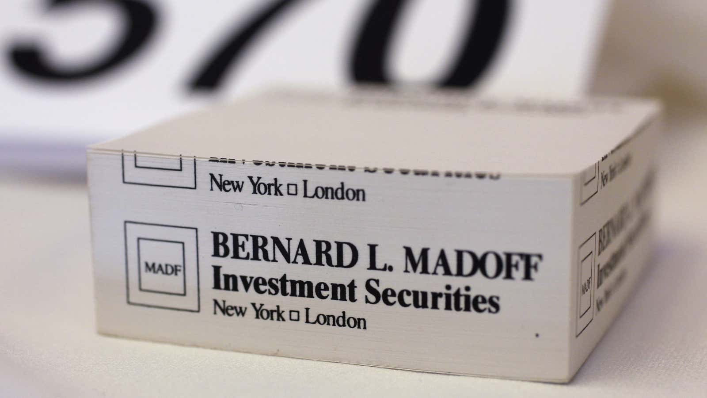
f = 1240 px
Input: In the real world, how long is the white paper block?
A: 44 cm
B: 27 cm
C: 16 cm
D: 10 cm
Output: D
